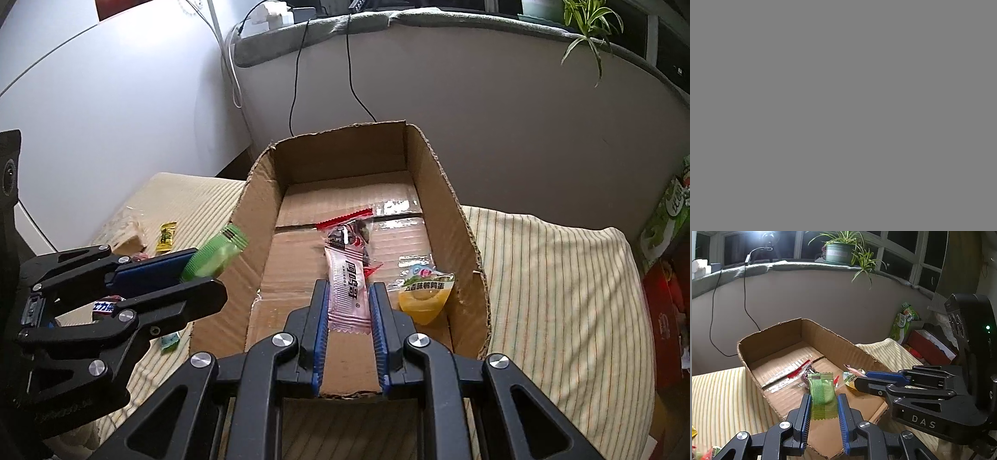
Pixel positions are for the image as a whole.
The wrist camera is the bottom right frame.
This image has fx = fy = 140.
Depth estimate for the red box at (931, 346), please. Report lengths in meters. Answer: Depth: 0.631 meters.
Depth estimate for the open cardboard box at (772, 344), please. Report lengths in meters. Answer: Depth: 0.296 meters.
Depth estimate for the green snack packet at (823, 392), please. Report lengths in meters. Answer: Depth: 0.120 meters.
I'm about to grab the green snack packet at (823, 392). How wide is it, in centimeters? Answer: Somewhere near 2.1 centimeters.
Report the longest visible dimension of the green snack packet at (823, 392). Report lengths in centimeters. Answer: 4.3 centimeters or so.
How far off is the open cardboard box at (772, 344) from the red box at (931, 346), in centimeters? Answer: ~79.1 centimeters
